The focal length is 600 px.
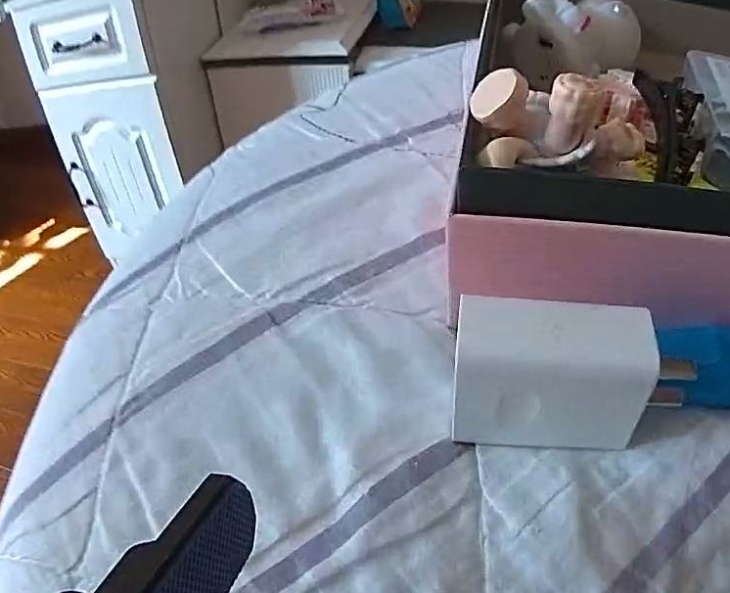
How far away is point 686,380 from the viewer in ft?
0.490

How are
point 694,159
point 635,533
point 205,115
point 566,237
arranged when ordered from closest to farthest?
point 635,533 → point 566,237 → point 694,159 → point 205,115

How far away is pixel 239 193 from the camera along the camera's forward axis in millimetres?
243

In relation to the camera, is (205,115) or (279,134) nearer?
(279,134)

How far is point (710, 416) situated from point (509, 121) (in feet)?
0.341

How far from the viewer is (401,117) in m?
0.274

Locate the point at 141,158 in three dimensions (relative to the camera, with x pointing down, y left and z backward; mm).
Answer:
(-254, 430, -1063)

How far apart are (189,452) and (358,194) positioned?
12.0 centimetres

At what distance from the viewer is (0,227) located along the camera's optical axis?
1520mm

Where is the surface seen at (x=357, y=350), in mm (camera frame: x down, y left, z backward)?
(16, 2, -181)

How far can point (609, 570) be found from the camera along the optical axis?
125 mm

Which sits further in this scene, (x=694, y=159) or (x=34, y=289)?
(x=34, y=289)

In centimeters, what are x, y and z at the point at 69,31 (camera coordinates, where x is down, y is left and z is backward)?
(-44.2, 53.1, -88.0)

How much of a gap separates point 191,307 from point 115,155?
3.294 feet

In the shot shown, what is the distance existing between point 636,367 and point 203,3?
44.33 inches

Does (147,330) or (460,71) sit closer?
(147,330)

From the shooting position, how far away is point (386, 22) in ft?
3.708

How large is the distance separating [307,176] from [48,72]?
0.976 metres

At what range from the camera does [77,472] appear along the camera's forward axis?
160mm

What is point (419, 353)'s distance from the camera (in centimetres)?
17.9

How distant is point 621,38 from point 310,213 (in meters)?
0.172

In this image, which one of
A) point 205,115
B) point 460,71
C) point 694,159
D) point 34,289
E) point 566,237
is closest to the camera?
point 566,237

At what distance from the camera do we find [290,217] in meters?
0.227
